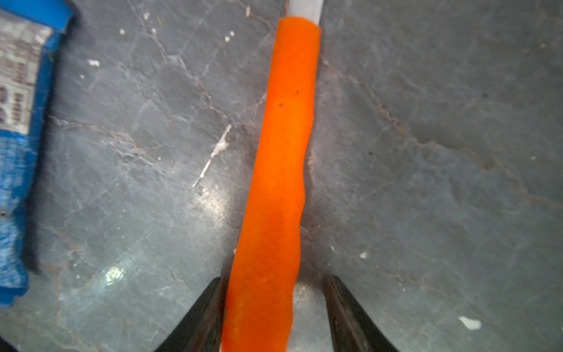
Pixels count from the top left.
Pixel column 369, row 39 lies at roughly 7.5 centimetres from the camera.
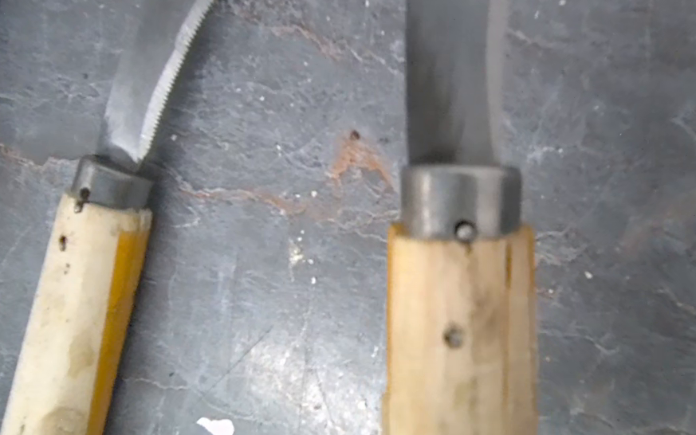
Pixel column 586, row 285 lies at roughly 11.9 centimetres from the camera.
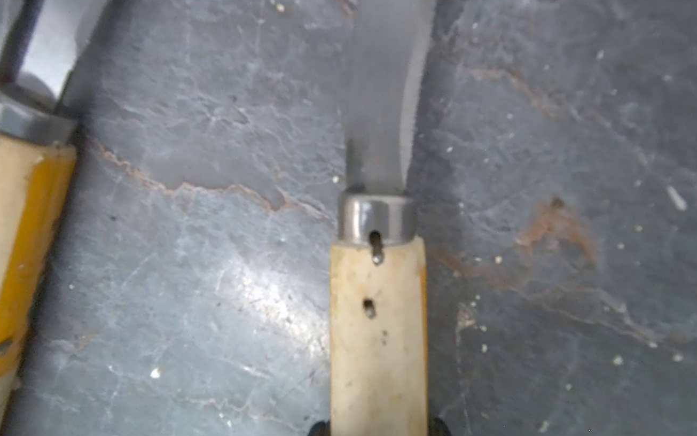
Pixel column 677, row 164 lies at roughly 7.2 centimetres from the camera.
